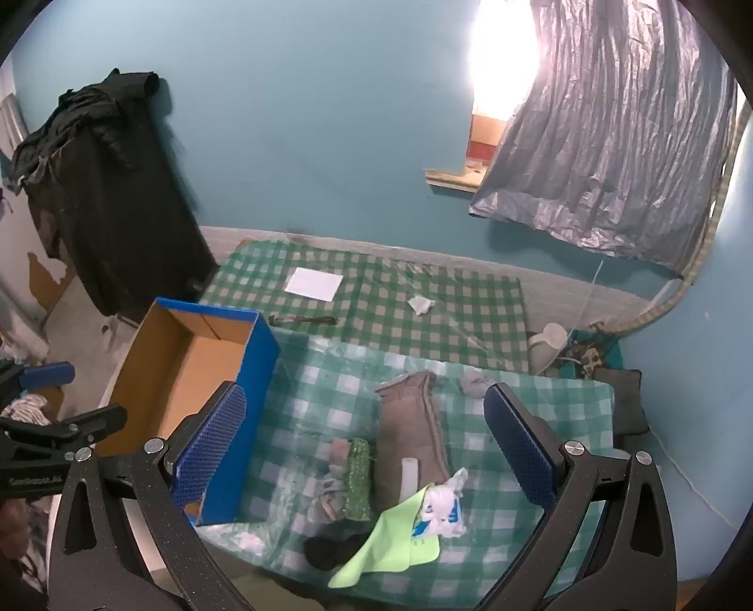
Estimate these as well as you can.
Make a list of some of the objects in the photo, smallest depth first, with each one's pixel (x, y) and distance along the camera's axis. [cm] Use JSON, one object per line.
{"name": "green sponge", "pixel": [356, 508], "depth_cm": 29.1}
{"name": "gray cloth", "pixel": [410, 426], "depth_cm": 33.9}
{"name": "blue cardboard box", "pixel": [180, 352], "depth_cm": 47.1}
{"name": "crumpled white tissue", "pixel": [420, 305], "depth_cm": 92.4}
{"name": "white paper sheet", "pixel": [310, 283], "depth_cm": 101.7}

